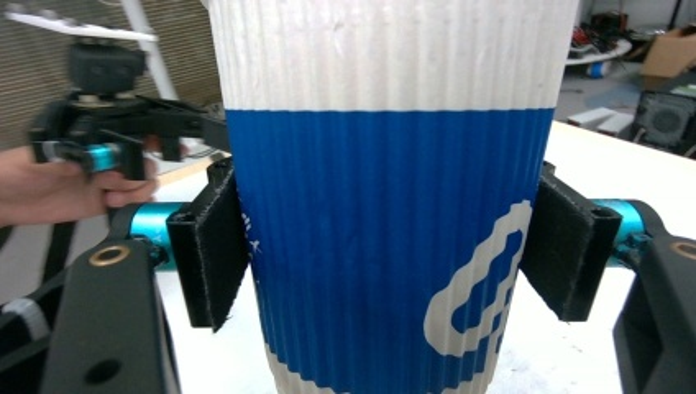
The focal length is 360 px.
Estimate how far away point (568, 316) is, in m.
0.083
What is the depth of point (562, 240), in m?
0.079
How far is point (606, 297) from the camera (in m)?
0.240
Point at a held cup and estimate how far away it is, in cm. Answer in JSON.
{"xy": [386, 204], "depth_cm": 6.1}
